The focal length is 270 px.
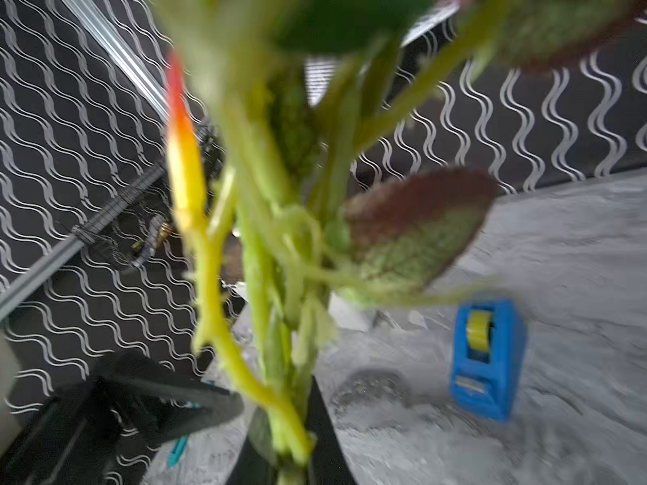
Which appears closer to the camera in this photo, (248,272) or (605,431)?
(248,272)

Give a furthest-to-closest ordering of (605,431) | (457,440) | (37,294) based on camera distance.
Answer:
(37,294), (457,440), (605,431)

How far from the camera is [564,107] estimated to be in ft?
1.393

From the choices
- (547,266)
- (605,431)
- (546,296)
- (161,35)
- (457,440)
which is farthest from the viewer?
(161,35)

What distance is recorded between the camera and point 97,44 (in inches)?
22.88

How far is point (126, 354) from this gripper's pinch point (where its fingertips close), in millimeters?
145

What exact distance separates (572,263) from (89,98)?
3.041 feet

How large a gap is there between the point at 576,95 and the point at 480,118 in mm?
109

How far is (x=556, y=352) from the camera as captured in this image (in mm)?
324

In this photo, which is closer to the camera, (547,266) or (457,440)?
(457,440)

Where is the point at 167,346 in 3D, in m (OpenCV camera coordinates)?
(-0.388, 0.239, 0.634)

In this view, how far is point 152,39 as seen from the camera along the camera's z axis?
572mm

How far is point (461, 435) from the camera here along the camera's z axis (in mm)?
314

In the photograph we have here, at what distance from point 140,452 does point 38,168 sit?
607mm

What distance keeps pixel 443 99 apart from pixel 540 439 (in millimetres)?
435

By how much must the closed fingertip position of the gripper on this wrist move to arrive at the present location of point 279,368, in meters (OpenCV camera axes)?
(-0.001, -0.018, -0.025)

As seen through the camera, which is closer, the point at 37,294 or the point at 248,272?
the point at 248,272

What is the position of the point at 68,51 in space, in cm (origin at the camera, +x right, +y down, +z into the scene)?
(-57.2, -39.9, 53.4)

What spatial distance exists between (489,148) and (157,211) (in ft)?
2.372

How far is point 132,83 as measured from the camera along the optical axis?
2.080ft

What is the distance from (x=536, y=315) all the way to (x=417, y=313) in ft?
0.455

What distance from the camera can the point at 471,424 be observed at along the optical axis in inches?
12.44

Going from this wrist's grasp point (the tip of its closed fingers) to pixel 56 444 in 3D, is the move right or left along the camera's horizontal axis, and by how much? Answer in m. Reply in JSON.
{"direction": "left", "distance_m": 0.123}

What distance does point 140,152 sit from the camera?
0.630 meters

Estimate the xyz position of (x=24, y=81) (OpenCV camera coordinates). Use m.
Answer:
(-0.606, -0.305, 0.472)

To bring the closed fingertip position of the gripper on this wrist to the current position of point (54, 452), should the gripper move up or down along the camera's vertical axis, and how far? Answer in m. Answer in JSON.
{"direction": "down", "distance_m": 0.049}

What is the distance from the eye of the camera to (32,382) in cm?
44.6
